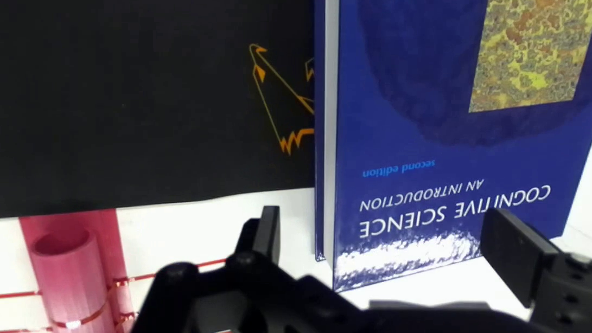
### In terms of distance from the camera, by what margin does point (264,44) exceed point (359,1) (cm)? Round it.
3 cm.

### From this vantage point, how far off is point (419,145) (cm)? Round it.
19 cm.

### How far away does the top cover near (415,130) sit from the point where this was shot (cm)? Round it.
19 cm.

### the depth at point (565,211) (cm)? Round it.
25 cm.

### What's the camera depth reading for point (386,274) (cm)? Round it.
23 cm.

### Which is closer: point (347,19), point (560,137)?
Point (347,19).

